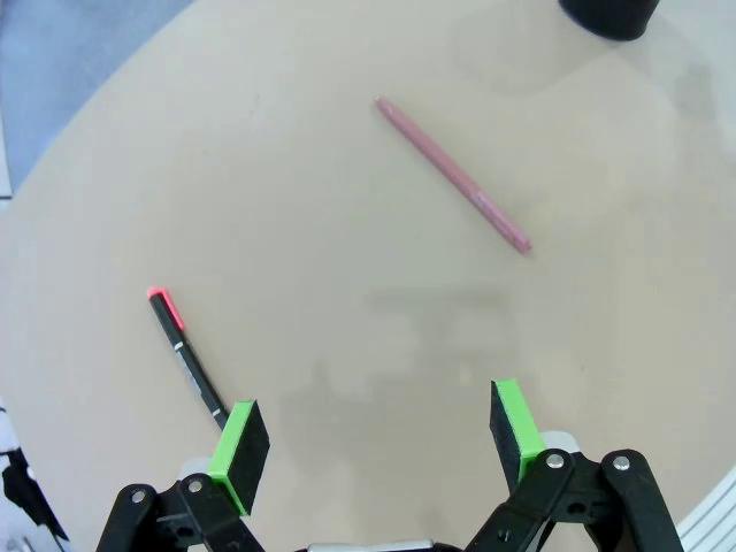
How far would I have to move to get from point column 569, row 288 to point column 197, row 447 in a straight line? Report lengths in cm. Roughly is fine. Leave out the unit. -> 28
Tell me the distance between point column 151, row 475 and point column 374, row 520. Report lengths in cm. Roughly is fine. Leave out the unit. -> 18
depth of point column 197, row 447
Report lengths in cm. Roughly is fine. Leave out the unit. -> 27
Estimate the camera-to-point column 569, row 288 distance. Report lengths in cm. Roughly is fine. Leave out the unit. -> 24
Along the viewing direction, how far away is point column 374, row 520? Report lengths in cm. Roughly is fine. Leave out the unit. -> 24
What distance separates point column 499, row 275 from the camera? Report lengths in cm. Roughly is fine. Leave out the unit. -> 25
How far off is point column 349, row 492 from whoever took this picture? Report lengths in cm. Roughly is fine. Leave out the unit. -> 25
